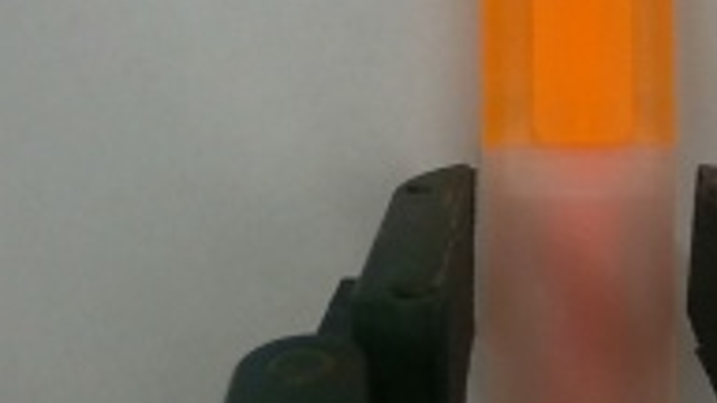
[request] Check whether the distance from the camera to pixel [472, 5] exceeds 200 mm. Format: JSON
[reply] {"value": false}
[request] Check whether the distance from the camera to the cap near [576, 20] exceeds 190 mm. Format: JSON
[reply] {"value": false}
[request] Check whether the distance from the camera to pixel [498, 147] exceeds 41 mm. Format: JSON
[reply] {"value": true}
